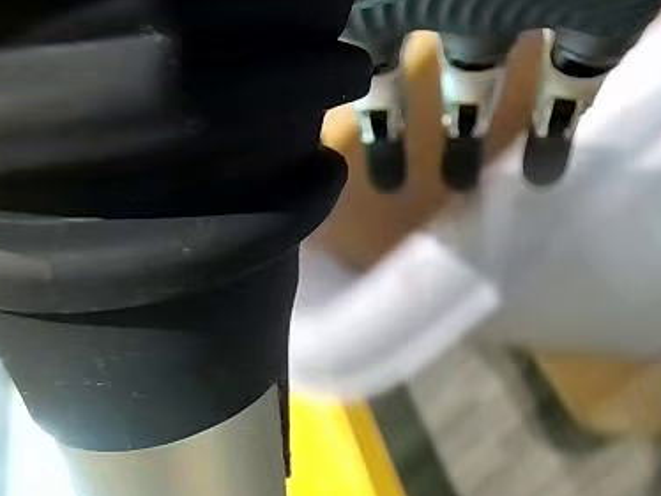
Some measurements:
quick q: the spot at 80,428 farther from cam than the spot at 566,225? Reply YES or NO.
NO
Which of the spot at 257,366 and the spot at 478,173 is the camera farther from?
The more distant is the spot at 478,173.
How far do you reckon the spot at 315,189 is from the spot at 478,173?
Roughly 11.5 centimetres.
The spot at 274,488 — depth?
The spot at 274,488 sits about 9.9 centimetres away.
